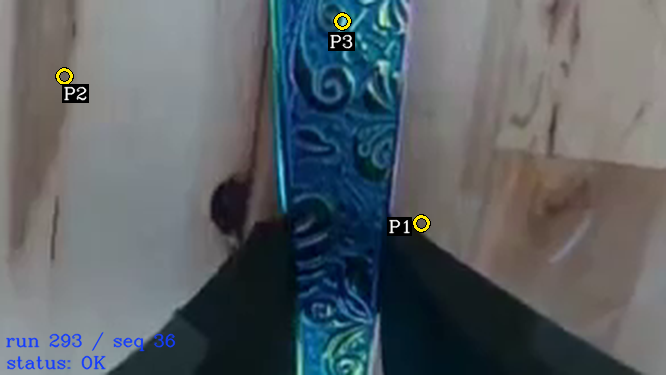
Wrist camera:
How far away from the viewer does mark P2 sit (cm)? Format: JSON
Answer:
{"estimate_cm": 9.8}
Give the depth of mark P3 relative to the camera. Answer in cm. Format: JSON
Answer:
{"estimate_cm": 9.8}
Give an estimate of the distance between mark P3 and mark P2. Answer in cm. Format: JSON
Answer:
{"estimate_cm": 3.9}
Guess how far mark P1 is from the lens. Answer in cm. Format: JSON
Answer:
{"estimate_cm": 11.1}
